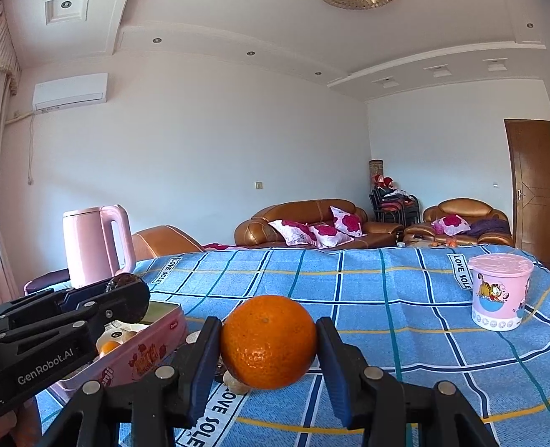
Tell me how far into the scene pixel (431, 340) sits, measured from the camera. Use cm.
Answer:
around 23.7 centimeters
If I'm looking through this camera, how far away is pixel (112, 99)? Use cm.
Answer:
around 200.2 centimeters
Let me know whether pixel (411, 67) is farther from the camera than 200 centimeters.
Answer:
yes
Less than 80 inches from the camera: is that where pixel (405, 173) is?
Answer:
no
